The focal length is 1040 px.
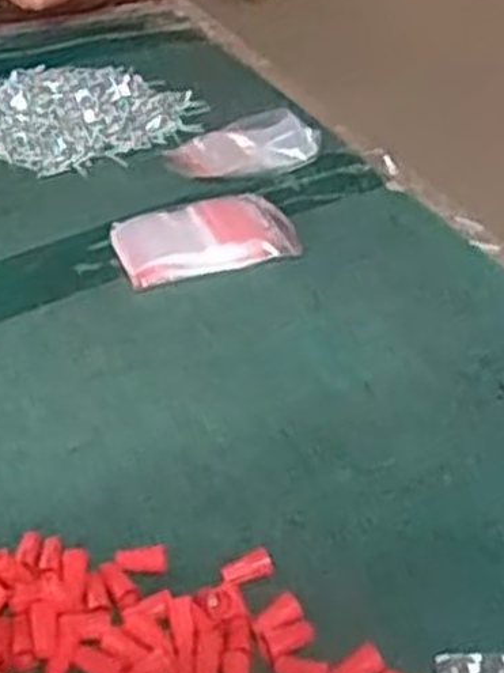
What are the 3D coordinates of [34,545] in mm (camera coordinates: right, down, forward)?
(-98, 94, 472)

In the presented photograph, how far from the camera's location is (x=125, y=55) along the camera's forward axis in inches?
36.11

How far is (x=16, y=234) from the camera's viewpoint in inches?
27.10

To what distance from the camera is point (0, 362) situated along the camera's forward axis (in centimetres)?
58.1

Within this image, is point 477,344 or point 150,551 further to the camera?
point 477,344

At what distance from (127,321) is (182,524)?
157mm

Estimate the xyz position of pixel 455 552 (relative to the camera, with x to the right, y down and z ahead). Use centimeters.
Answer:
(9.3, 9.8, 49.2)

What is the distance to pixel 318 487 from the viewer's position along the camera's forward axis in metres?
0.52

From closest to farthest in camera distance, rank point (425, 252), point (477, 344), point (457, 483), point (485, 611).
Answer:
point (485, 611) → point (457, 483) → point (477, 344) → point (425, 252)

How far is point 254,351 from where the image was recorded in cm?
60.0

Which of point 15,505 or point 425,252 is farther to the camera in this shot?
point 425,252

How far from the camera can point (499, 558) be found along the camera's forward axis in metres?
0.49

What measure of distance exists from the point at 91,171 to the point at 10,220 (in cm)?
9.0

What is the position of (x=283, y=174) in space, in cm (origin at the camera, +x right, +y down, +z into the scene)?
(2.4, -12.2, 77.8)

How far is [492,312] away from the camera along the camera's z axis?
0.64 metres

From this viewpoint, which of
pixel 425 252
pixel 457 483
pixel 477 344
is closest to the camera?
pixel 457 483

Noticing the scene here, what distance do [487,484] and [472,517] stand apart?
2.4cm

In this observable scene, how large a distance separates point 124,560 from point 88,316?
0.19m

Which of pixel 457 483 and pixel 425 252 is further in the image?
pixel 425 252

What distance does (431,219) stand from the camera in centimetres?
72.1

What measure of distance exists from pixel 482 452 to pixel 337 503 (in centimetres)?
8.4

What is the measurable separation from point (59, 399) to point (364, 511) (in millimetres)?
171

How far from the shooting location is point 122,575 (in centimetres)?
46.4
